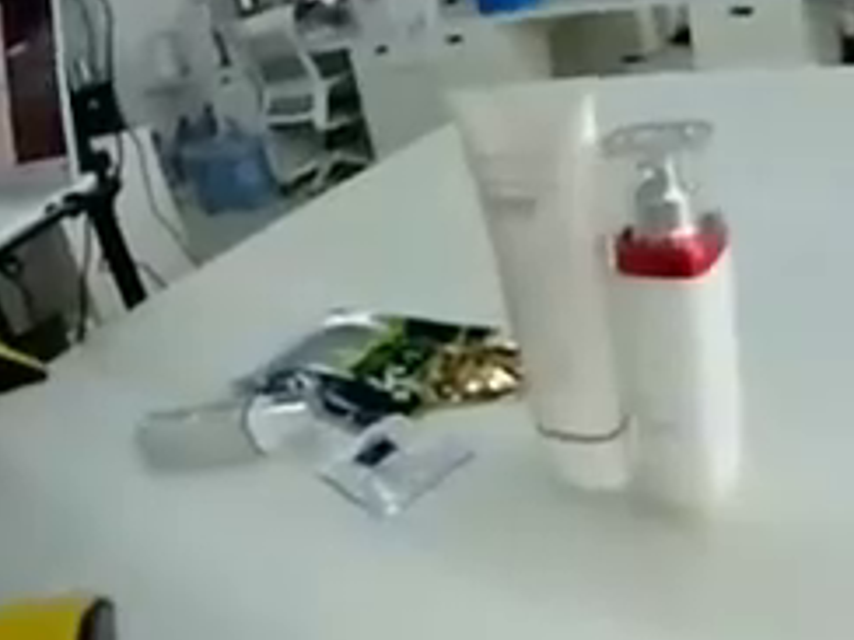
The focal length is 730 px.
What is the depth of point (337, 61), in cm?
339.2
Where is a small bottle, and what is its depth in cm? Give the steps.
Location: (677, 379)
Endpoints: (615, 321), (734, 312)
Apparent span = √((734 - 615)² + (321 - 312)²) = 119 px
Real span ≈ 4.5 cm
Distance from the camera = focal length · real span / apparent span = 730 · 4.5 / 119 = 27.6 cm
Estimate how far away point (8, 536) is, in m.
0.350
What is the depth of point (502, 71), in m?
2.849
